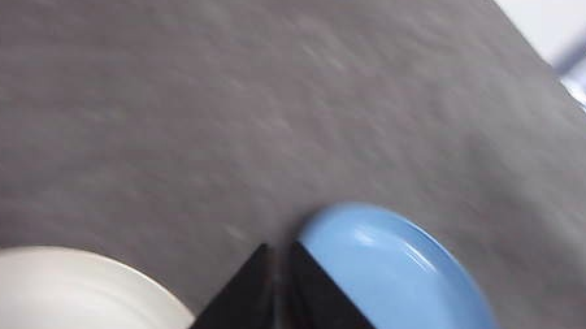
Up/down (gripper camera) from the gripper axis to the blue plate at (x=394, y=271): Down.
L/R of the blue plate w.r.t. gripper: Right.
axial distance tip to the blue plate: 13.0 inches.
